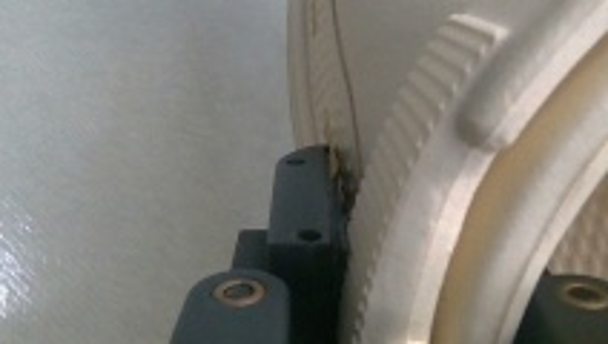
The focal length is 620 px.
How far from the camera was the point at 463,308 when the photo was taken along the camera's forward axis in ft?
0.237

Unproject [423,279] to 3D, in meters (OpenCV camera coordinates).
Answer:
(0.014, 0.013, 0.072)

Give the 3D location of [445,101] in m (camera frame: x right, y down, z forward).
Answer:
(0.016, -0.008, 0.068)

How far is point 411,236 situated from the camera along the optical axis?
0.071 meters

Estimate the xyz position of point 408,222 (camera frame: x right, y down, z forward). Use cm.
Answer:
(1.2, 0.6, 7.1)

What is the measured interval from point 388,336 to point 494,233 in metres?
0.018

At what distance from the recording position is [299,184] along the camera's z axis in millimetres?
102

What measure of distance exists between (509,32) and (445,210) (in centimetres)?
2.0

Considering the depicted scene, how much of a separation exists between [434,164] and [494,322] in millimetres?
21

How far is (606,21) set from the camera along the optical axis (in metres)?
0.065

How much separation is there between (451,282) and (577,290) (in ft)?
0.058

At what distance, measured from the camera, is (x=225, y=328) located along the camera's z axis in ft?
0.231

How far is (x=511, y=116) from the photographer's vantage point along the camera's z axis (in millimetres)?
65

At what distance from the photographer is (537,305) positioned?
0.242ft

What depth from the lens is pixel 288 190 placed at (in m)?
0.100

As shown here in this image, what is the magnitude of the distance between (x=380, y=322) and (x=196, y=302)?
0.022m

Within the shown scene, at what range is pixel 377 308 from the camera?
0.074m
